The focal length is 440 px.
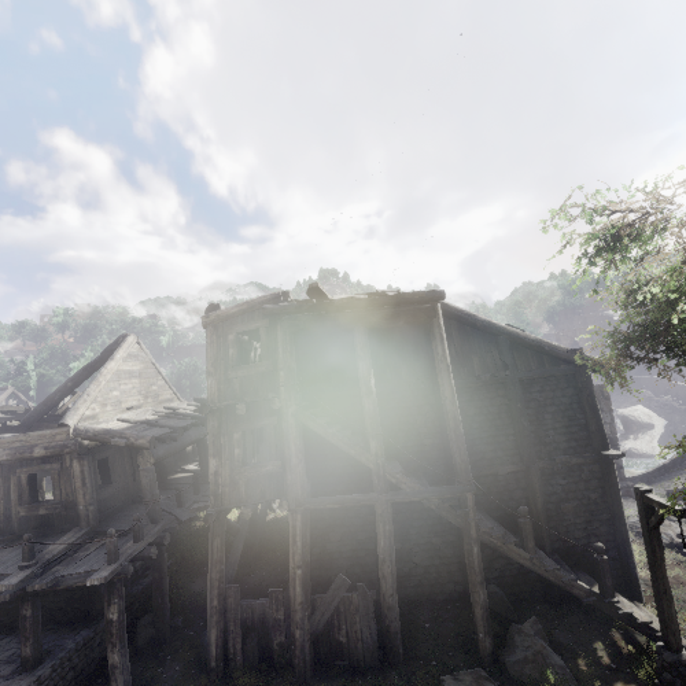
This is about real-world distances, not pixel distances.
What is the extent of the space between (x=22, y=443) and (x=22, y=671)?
5938 mm

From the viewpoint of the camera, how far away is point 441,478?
14350 mm

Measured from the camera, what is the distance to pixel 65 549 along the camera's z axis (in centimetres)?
1228

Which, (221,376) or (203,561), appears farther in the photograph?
(203,561)

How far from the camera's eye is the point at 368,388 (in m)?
12.5

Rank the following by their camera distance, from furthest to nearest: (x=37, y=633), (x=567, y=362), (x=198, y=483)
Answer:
(x=198, y=483) → (x=567, y=362) → (x=37, y=633)

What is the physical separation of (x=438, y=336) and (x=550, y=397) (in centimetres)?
498

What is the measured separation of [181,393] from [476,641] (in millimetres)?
45380

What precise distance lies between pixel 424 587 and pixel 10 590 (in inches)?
436

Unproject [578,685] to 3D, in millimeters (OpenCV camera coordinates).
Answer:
(5675, 8257, 10807)

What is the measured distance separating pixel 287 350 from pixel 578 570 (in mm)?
11158

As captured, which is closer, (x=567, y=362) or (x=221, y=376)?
(x=221, y=376)

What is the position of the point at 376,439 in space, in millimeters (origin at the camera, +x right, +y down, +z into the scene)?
(945, 2713, 12319)

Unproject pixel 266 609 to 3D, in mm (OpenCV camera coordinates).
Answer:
(-2023, 7143, 12047)

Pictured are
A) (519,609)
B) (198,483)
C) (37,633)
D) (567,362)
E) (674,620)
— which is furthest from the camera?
(198,483)

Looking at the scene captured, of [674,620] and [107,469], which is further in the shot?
[107,469]

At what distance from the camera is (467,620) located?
1283 centimetres

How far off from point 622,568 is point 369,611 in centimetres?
837

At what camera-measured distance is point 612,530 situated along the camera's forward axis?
14.1 meters

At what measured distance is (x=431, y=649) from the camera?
1201 cm

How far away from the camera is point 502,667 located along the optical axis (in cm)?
1134

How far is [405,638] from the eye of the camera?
41.0ft

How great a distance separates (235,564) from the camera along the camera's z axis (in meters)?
13.2
